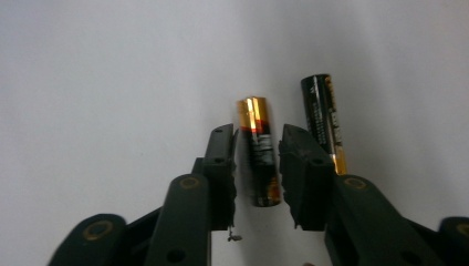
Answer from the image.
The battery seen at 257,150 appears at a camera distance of 10 centimetres.
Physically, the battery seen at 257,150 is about 5 centimetres in length.
